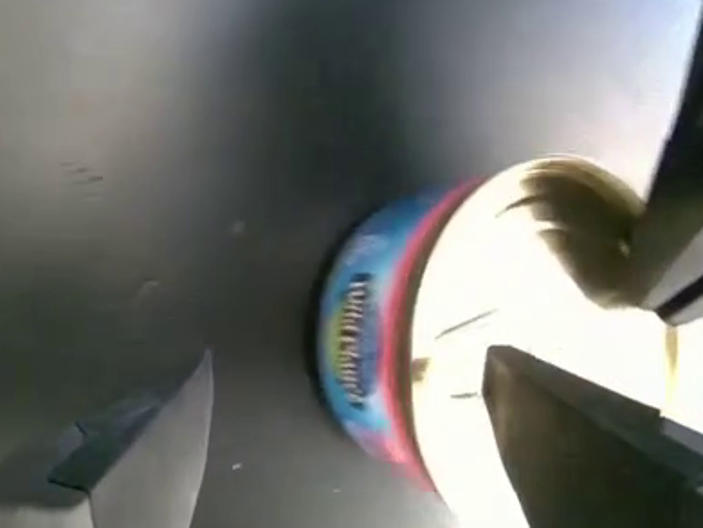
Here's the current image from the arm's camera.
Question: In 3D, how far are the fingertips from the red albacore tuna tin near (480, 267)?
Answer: 0.043 m.

